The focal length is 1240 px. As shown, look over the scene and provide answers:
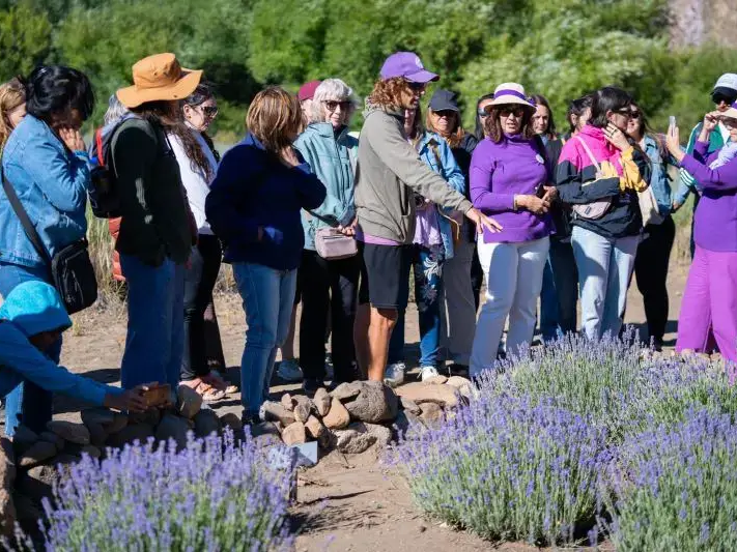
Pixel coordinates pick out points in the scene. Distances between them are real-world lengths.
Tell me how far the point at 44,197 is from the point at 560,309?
396 cm

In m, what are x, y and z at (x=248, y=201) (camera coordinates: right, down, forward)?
(-0.61, -0.38, 6.33)

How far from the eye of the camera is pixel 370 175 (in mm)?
6950

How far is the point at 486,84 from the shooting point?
3026 cm

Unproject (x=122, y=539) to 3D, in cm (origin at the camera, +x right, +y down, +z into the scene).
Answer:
(-75, 80, 380)

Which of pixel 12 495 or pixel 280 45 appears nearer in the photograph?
pixel 12 495

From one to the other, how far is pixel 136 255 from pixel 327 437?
135 centimetres

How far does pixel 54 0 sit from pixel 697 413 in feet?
121

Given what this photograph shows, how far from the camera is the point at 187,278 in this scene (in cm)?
717

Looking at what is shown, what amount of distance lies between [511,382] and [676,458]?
155 cm

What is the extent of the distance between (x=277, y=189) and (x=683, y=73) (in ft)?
104

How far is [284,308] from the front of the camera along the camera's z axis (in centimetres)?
652

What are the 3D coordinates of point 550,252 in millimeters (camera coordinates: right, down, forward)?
(1240, -162, 8472)

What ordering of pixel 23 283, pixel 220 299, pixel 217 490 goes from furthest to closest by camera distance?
1. pixel 220 299
2. pixel 23 283
3. pixel 217 490

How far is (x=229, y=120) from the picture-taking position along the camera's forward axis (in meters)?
34.3

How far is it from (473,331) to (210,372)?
69.4 inches

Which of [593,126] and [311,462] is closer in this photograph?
[311,462]

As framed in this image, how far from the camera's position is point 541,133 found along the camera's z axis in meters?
8.67

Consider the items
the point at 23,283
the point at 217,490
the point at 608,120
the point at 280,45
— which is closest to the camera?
the point at 217,490

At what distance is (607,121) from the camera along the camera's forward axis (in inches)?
307

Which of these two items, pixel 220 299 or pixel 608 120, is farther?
pixel 220 299

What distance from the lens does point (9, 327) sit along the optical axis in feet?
16.0

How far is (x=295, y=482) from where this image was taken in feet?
17.4
